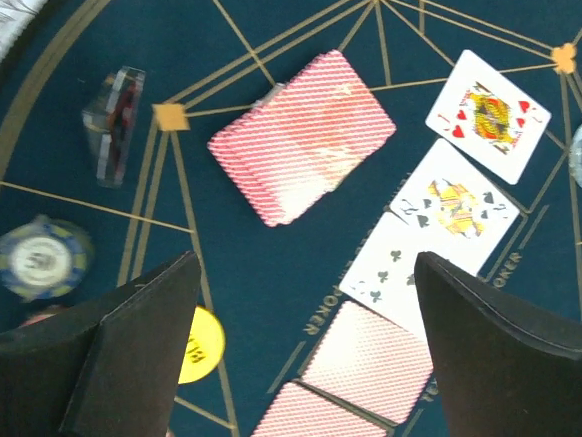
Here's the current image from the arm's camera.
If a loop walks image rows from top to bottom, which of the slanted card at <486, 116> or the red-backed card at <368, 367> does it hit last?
The red-backed card.
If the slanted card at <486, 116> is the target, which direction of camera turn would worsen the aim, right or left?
Left.
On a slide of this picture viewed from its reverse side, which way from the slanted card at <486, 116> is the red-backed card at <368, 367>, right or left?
Right.
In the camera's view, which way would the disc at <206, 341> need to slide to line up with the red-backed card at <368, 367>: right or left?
Right.
